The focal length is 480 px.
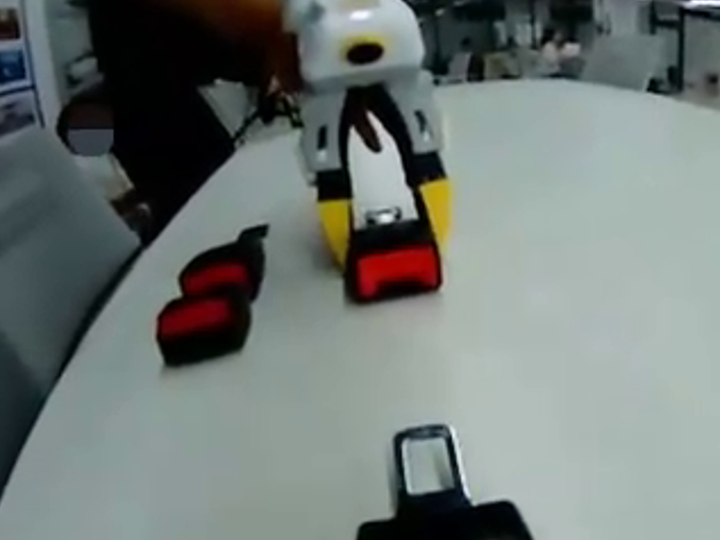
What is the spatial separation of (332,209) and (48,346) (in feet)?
0.814

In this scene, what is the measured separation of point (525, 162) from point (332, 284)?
0.316 meters

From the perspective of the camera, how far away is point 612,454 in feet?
0.468

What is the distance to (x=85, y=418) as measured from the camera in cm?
23.4

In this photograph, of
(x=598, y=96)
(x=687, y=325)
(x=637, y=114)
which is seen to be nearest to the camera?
(x=687, y=325)

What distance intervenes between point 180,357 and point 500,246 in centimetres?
21.1

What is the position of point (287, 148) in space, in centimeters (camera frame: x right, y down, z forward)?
(-13.6, -22.6, 86.0)

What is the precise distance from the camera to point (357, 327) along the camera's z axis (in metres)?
0.251

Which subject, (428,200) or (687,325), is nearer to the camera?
(687,325)

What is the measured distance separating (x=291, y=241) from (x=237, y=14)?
0.196 m

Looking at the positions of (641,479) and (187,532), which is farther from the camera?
(187,532)

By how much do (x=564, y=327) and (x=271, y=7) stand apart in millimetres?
305

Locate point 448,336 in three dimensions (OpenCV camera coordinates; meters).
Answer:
(0.043, 0.032, 0.227)

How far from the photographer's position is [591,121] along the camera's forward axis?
734mm

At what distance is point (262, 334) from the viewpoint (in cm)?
26.7

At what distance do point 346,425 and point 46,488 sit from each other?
16.2cm

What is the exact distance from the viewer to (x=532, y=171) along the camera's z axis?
0.471m

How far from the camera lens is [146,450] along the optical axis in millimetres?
198

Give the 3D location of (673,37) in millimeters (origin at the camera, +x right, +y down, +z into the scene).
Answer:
(3533, -3167, 4515)

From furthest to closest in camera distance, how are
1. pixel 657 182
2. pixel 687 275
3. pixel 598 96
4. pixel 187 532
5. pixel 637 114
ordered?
pixel 598 96 > pixel 637 114 > pixel 657 182 > pixel 687 275 > pixel 187 532

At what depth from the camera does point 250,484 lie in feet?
0.549

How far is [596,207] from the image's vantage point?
1.174 feet

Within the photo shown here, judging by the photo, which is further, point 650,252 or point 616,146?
point 616,146
